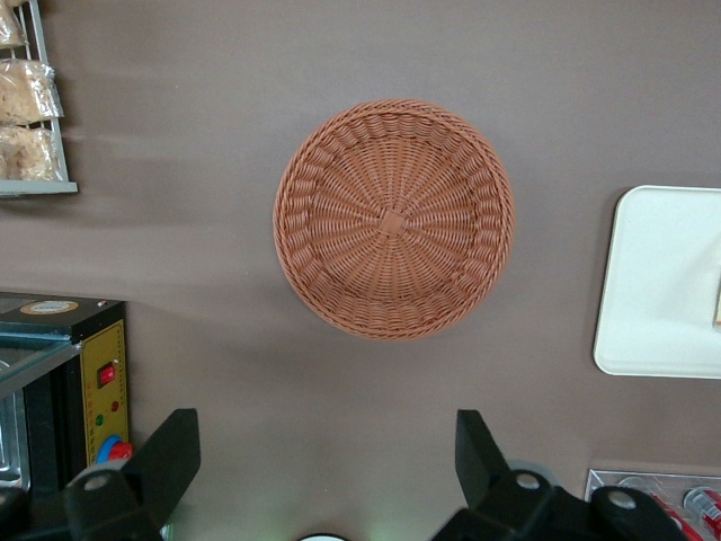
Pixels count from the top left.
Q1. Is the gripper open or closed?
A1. wide open

Q2. what depth is the bare basket located at (x=394, y=220) at
(Unit: centimeters) No need to be exact. Say it as you would aloud.
A2. fifty-seven centimetres

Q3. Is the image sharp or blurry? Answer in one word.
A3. sharp

Q4. What's the camera depth reading for the point at (x=70, y=41)? (Unit: centimeters) No need to be exact. Say it as you would aloud.
A4. fifty-four centimetres

Q5. How far away does the point at (x=19, y=129) sit from the point where this was shot? (Unit: centimeters) No need to be exact. Say it as you would aloud.
A5. fifty-three centimetres

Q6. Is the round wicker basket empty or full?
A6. empty

